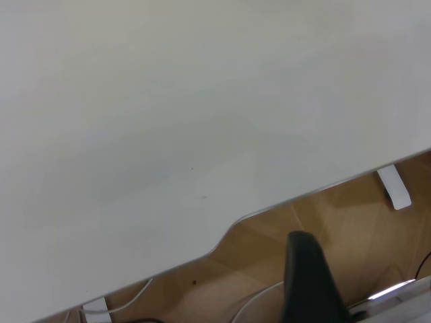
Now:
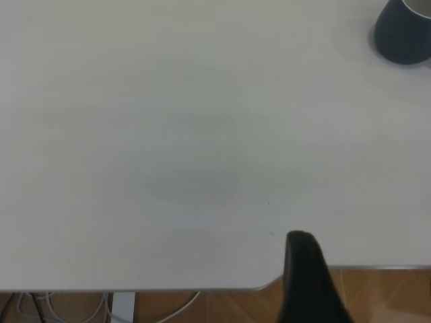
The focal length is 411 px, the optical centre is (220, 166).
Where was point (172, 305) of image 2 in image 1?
hidden
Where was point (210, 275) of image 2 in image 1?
[159, 258]
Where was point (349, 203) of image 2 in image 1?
[269, 141]
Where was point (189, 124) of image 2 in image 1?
[84, 112]
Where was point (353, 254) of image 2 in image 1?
[286, 188]
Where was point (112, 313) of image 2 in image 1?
[84, 309]
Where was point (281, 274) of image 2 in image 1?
[227, 229]
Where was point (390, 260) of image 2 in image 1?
[321, 182]
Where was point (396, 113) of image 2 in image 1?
[287, 36]
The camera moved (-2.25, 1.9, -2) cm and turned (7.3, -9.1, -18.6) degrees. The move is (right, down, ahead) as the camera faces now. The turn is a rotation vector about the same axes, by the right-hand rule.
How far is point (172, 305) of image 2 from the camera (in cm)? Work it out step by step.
In image 1: hidden, so can't triangulate
Estimated depth ≈ 135.2 cm
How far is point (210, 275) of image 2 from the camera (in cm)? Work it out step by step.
In image 1: (159, 258)
Lens distortion: small
With the camera's turn undone = (159, 258) rotated by (-7.3, 9.1, 18.6) degrees = (188, 298)
Parallax in y = 298 - 275 = 23 px
Pixels from centre = 298 - 166 = 132 px
Depth = (focal length · move down - pixels from centre · move ahead) / parallax = (411 · 1.9 - 132 · (-2)) / 23 = (780.9 - (-264)) / 23 = 1044.9 / 23 = 45.4 cm
